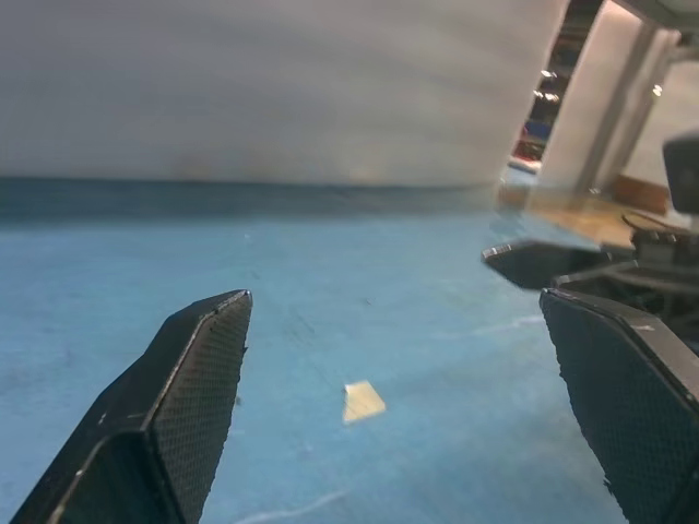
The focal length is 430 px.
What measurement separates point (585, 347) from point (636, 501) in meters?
0.027

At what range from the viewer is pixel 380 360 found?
28.0 cm

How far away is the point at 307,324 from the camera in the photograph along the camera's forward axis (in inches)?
12.01

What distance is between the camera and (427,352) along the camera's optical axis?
11.79 inches

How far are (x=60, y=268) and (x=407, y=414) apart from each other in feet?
0.894

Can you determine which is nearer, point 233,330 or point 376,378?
point 233,330

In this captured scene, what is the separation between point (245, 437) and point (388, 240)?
0.333 meters

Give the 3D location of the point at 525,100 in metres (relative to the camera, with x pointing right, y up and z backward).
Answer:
(0.358, 0.344, -0.862)

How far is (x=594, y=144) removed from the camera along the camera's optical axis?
0.984 metres

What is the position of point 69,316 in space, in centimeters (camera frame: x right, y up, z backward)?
(-17.6, -2.9, -26.5)

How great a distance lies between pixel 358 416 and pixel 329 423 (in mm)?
17

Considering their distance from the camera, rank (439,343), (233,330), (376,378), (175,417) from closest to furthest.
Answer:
(175,417) < (233,330) < (376,378) < (439,343)

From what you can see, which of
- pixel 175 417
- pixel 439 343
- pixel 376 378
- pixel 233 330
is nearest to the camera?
pixel 175 417

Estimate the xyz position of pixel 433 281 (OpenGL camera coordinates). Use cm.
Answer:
(8.1, -1.2, -41.7)

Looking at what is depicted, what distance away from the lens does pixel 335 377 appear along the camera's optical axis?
0.256 meters

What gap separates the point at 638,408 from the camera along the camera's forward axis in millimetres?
69

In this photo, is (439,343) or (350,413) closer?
(350,413)

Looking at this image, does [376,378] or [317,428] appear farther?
[376,378]

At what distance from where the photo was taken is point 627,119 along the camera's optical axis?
93.7 centimetres

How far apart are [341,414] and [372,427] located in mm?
18

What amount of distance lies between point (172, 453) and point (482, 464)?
0.618 ft

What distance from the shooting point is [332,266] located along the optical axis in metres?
0.405

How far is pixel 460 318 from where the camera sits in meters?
0.355
